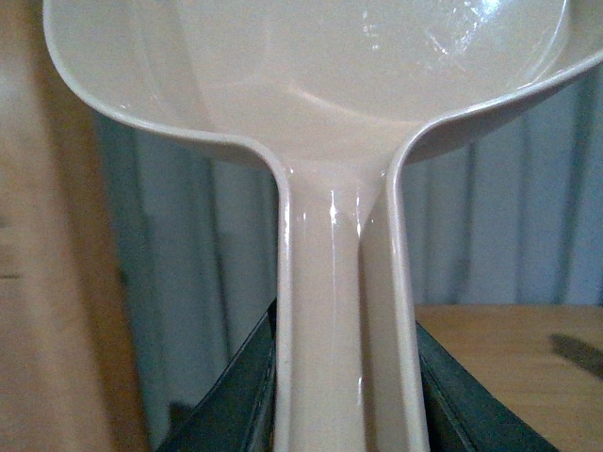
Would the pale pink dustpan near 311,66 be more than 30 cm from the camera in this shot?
no
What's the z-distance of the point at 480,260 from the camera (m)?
0.720 m, roughly.
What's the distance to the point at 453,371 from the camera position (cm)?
7.8 cm, roughly.
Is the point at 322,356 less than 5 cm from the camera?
no
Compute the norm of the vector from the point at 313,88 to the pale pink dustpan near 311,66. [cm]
About 1.1 cm.
